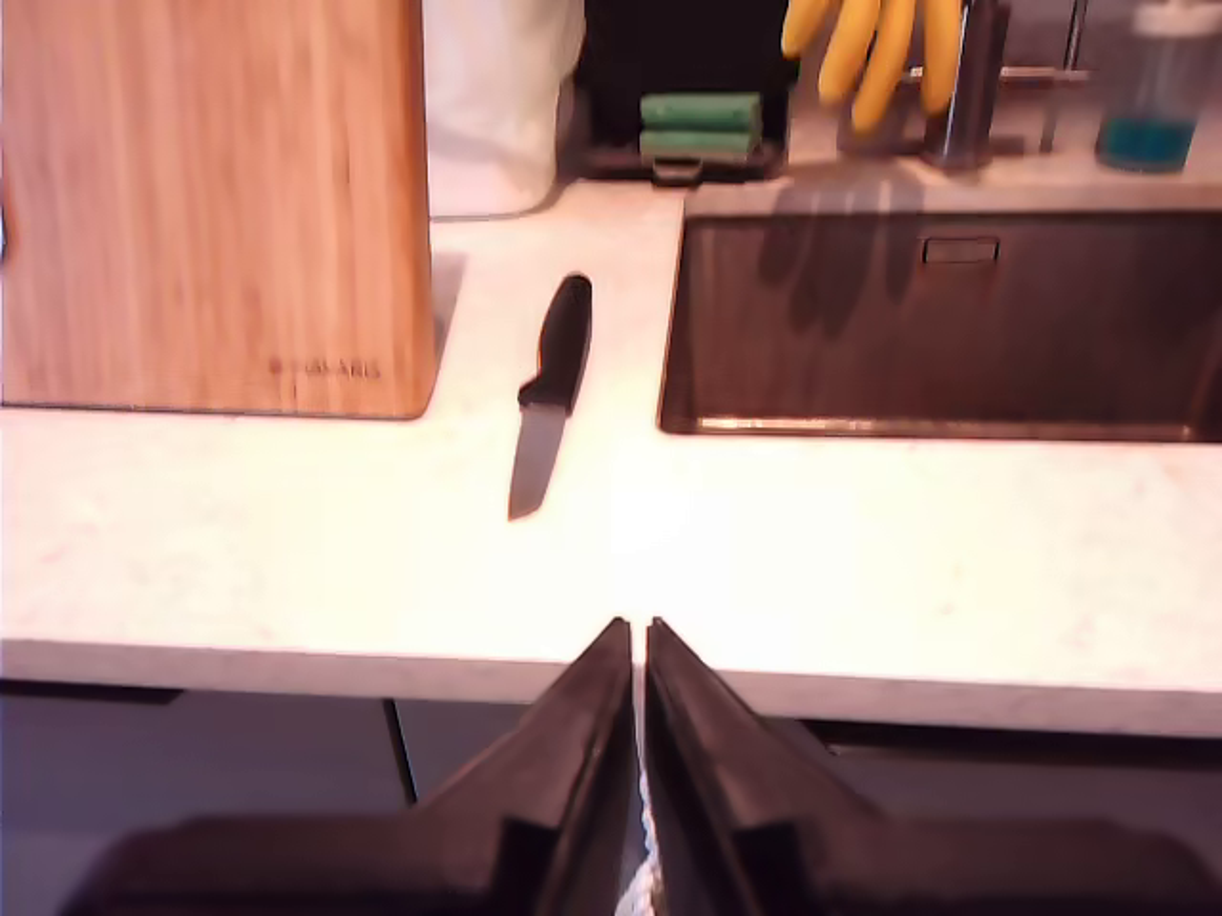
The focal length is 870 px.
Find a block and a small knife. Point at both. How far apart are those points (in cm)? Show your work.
Block: at (209, 189), depth ≈ 35.8 cm
Small knife: at (550, 394), depth ≈ 36.9 cm
Difference in the image plane ≈ 16.2 cm
Depth difference = 36.9 − 35.8 = 1.1 cm
Distance = √(difference in the image plane² + depth difference²) = √(16.2² + 1.1²) = 16.2 cm
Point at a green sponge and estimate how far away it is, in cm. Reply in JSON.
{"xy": [699, 123], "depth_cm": 68.0}
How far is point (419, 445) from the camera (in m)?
0.354
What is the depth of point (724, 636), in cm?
25.3
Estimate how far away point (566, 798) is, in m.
0.081
